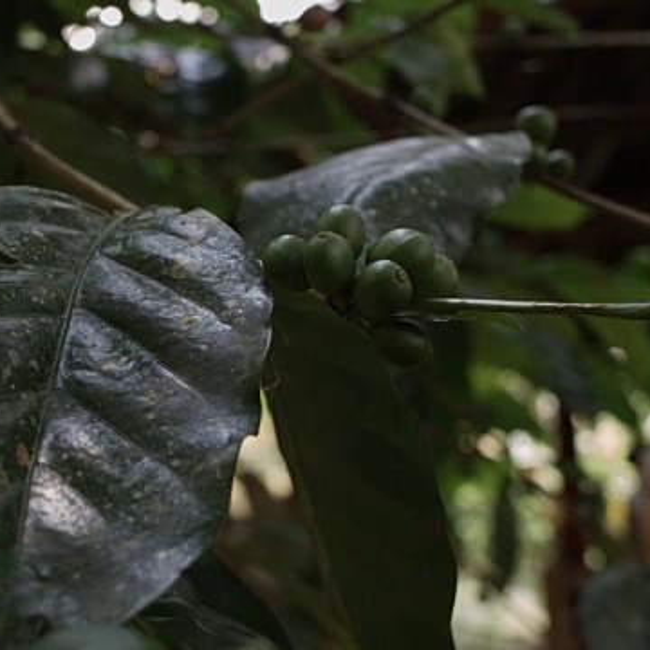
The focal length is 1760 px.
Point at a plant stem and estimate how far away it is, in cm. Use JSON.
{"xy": [598, 311], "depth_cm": 35.3}
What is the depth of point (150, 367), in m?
0.346
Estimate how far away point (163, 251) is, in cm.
38.0
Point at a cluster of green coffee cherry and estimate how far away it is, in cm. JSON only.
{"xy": [369, 278], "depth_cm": 36.3}
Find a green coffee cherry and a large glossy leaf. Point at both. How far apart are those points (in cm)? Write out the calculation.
Green coffee cherry: pixel (403, 250), depth ≈ 36.8 cm
Large glossy leaf: pixel (47, 401), depth ≈ 33.2 cm
Offset in the image plane ≈ 7.8 cm
Depth offset = 36.8 - 33.2 = 3.6 cm
Distance = √(offset in the image plane² + depth offset²) = √(7.8² + 3.6²) = 8.6 cm
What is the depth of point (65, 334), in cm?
35.3
